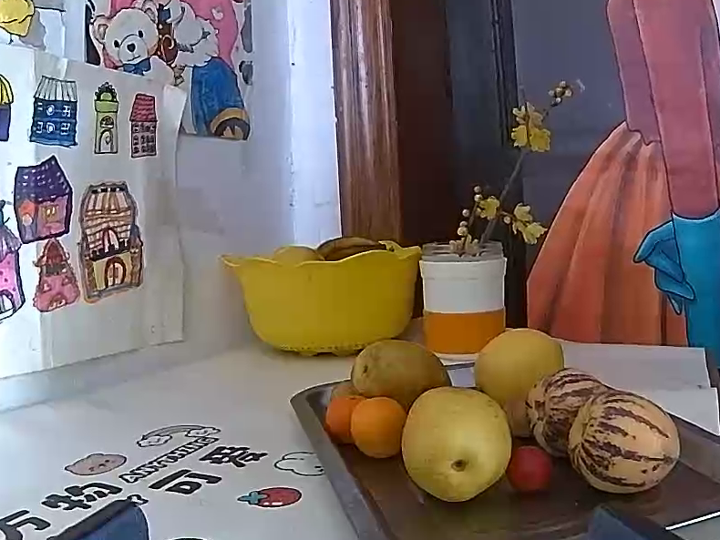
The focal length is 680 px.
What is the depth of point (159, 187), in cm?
60.9
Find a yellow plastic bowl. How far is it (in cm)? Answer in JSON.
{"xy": [312, 309], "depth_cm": 62.5}
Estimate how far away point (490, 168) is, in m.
0.93
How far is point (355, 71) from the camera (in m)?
0.75
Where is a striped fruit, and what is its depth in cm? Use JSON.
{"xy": [621, 440], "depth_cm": 28.3}
